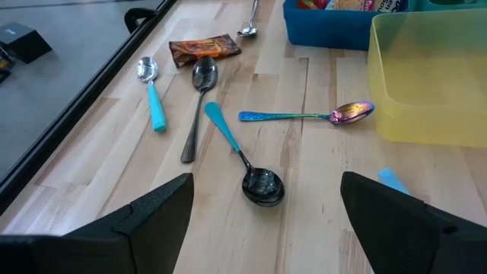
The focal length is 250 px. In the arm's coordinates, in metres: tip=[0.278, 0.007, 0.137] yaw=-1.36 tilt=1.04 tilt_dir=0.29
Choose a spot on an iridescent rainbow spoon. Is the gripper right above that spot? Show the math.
Iridescent rainbow spoon: at (352, 111)
Where the gripper would land: (281, 263)
Error right in the picture ≈ 0.105 m
Error up in the picture ≈ 0.168 m
Picture right, in the arm's axes = (cos(yaw), sin(yaw)) = (cos(-1.36), sin(-1.36)) = (0.209, -0.978)
Picture up, in the arm's axes = (-sin(yaw), cos(yaw)) = (0.978, 0.209)
Move = error right × picture right + error up × picture up = 0.105 × (0.209, -0.978) + 0.168 × (0.978, 0.209) = (0.186, -0.068) m
Target = tip + move = (0.278, 0.007) + (0.186, -0.068) = (0.464, -0.061) m
Distance to move = √(0.186² + (-0.068)²) = 0.198 m
Lined up (within 0.02 m)? 0.198 ≥ 0.02, so no
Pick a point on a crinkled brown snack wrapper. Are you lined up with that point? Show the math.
Crinkled brown snack wrapper: at (217, 46)
Where the gripper would land: (281, 263)
Error right in the picture ≈ -0.084 m
Error up in the picture ≈ 0.372 m
Picture right, in the arm's axes = (cos(yaw), sin(yaw)) = (cos(-1.36), sin(-1.36)) = (0.209, -0.978)
Picture up, in the arm's axes = (-sin(yaw), cos(yaw)) = (0.978, 0.209)
Move = error right × picture right + error up × picture up = -0.084 × (0.209, -0.978) + 0.372 × (0.978, 0.209) = (0.346, 0.160) m
Target = tip + move = (0.278, 0.007) + (0.346, 0.160) = (0.624, 0.167) m
Distance to move = √(0.346² + 0.160²) = 0.381 m
Lined up (within 0.02 m)? 0.381 ≥ 0.02, so no
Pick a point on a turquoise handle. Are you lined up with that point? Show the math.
Turquoise handle: at (211, 109)
Where the gripper would land: (281, 263)
Error right in the picture ≈ -0.083 m
Error up in the picture ≈ 0.213 m
Picture right, in the arm's axes = (cos(yaw), sin(yaw)) = (cos(-1.36), sin(-1.36)) = (0.209, -0.978)
Picture up, in the arm's axes = (-sin(yaw), cos(yaw)) = (0.978, 0.209)
Move = error right × picture right + error up × picture up = -0.083 × (0.209, -0.978) + 0.213 × (0.978, 0.209) = (0.191, 0.126) m
Target = tip + move = (0.278, 0.007) + (0.191, 0.126) = (0.469, 0.133) m
Distance to move = √(0.191² + 0.126²) = 0.229 m
Lined up (within 0.02 m)? 0.229 ≥ 0.02, so no
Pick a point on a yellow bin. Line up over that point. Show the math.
Yellow bin: at (428, 49)
Where the gripper would land: (281, 263)
Error right in the picture ≈ 0.250 m
Error up in the picture ≈ 0.286 m
Picture right, in the arm's axes = (cos(yaw), sin(yaw)) = (cos(-1.36), sin(-1.36)) = (0.209, -0.978)
Picture up, in the arm's axes = (-sin(yaw), cos(yaw)) = (0.978, 0.209)
Move = error right × picture right + error up × picture up = 0.250 × (0.209, -0.978) + 0.286 × (0.978, 0.209) = (0.332, -0.185) m
Target = tip + move = (0.278, 0.007) + (0.332, -0.185) = (0.610, -0.178) m
Distance to move = √(0.332² + (-0.185)²) = 0.380 m
Lined up already (within 0.02 m)? 0.380 ≥ 0.02, so no
